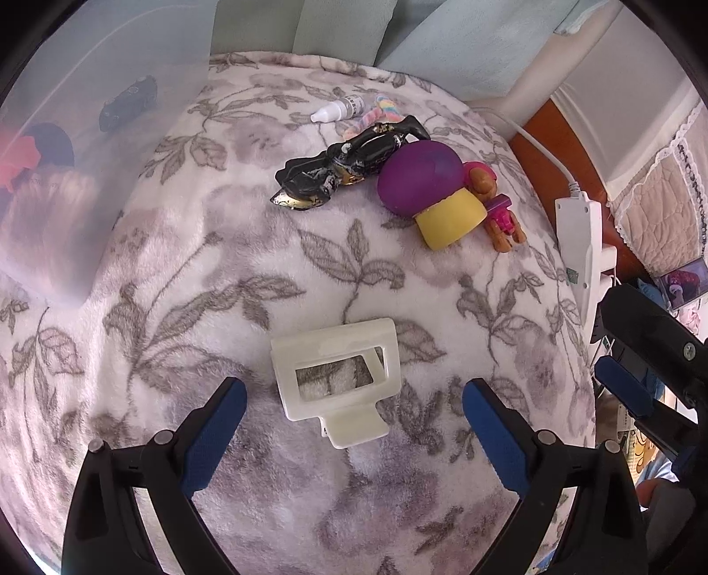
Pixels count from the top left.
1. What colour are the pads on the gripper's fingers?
The gripper's finger pads are blue.
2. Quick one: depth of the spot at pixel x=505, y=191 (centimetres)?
23.7 cm
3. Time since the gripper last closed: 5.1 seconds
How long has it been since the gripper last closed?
5.1 seconds
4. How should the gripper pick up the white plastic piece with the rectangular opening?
Grip it gently by its outer sides so that the thin frame doesn't bend or crack.
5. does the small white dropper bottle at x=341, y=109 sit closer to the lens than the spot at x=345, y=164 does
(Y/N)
N
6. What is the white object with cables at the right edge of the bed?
A power strip
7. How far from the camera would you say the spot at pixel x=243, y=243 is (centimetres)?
13.7 cm
